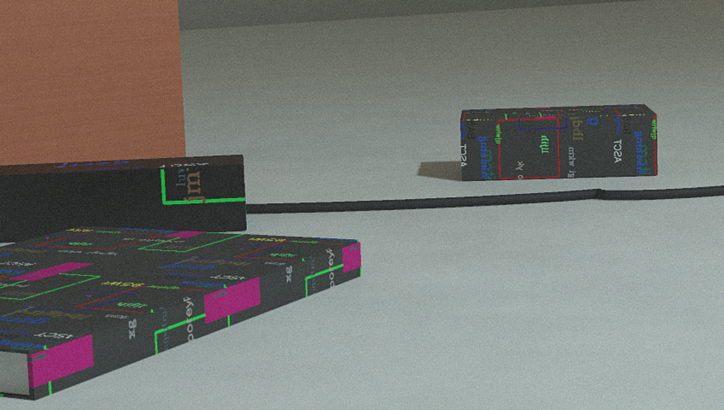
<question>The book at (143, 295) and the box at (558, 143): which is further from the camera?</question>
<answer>The box.</answer>
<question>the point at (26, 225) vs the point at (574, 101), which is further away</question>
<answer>The point at (574, 101).</answer>
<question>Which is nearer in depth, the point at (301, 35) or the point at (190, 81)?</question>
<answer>The point at (190, 81).</answer>
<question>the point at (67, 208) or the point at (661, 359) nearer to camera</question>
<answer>The point at (661, 359).</answer>
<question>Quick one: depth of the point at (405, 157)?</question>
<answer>1.150 metres.</answer>
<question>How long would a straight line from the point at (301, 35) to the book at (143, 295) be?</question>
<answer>3.065 metres.</answer>
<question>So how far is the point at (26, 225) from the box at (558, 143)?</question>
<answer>0.341 metres.</answer>
